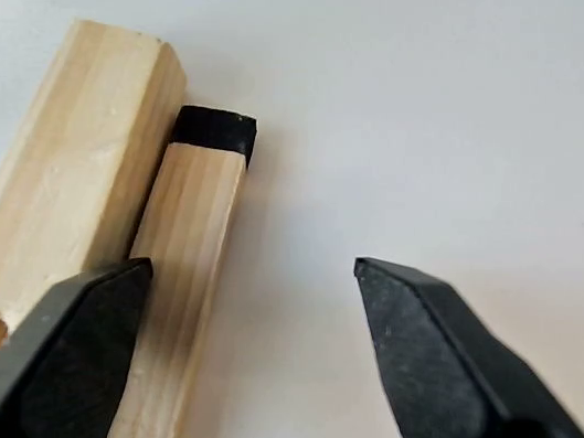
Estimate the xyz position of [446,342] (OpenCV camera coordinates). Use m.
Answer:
(0.027, 0.022, 0.060)

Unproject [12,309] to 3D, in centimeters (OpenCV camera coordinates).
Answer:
(-7.2, 2.3, 7.9)

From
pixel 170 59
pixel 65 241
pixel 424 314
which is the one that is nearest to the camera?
pixel 424 314

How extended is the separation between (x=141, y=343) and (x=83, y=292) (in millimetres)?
33

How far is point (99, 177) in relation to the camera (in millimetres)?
95

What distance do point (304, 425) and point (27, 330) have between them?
0.076 m

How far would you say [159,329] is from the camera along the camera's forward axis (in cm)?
9.2

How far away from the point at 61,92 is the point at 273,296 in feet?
0.309

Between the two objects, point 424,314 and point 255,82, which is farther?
point 255,82

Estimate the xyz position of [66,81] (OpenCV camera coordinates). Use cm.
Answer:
(-7.2, -4.4, 10.7)

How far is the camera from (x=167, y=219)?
0.107 meters

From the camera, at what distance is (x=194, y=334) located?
9.2 cm

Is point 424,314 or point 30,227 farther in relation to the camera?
point 30,227

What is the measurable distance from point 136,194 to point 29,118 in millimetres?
39

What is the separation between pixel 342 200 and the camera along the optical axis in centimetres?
12.7

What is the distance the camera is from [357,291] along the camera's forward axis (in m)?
0.113

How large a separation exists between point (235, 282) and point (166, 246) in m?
0.026

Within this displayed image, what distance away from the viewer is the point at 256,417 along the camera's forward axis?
9.4cm

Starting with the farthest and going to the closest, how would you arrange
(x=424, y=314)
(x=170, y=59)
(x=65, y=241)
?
(x=170, y=59)
(x=65, y=241)
(x=424, y=314)

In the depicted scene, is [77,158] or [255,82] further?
[255,82]

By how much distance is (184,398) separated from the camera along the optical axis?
0.282 feet

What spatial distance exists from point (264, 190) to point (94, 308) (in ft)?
0.240

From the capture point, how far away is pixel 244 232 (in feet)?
0.387
